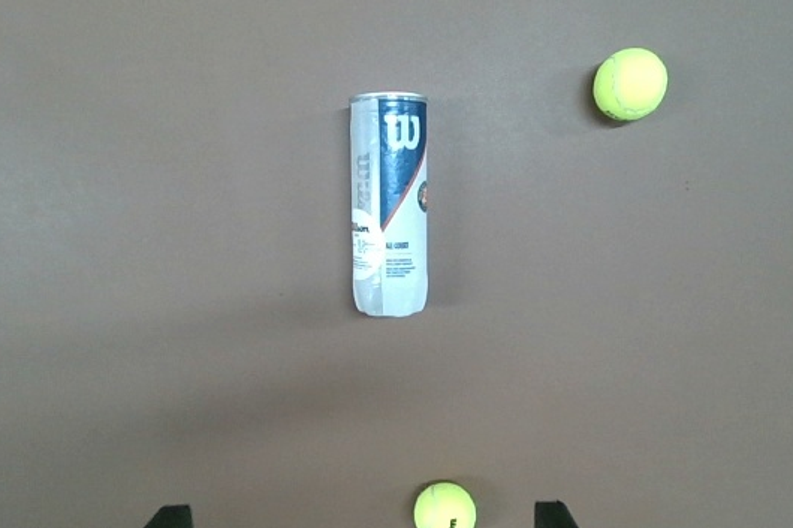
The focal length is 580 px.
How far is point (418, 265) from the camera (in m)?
0.563
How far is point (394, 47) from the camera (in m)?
0.582
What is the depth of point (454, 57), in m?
0.585
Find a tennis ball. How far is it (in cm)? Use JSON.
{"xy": [630, 83], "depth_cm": 54.1}
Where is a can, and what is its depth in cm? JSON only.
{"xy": [388, 120], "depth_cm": 52.5}
